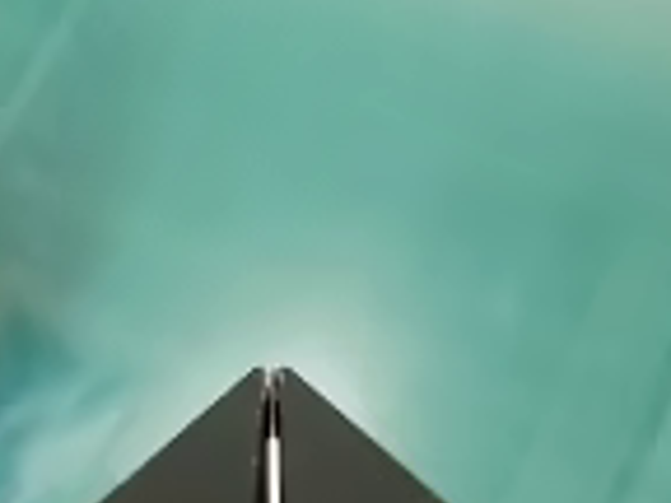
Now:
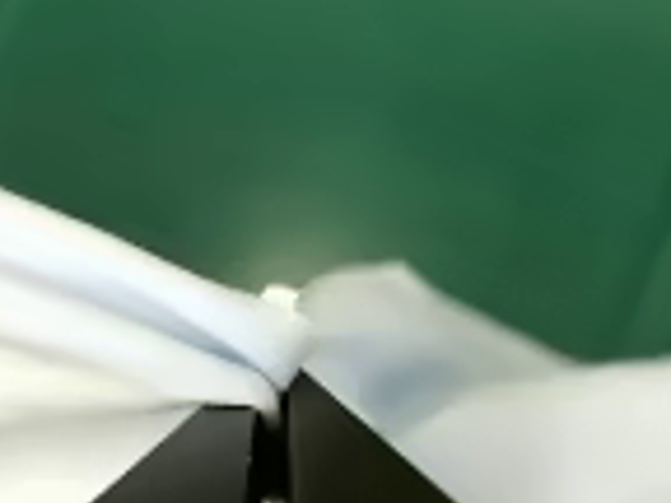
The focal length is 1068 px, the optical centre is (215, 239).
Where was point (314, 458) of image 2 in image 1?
on the gripper
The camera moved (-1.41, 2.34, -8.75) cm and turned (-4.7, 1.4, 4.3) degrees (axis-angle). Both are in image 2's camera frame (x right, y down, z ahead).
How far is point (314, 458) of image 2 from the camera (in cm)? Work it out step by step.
In image 1: it moves with the camera, so can't triangulate
Depth ≈ 13.2 cm
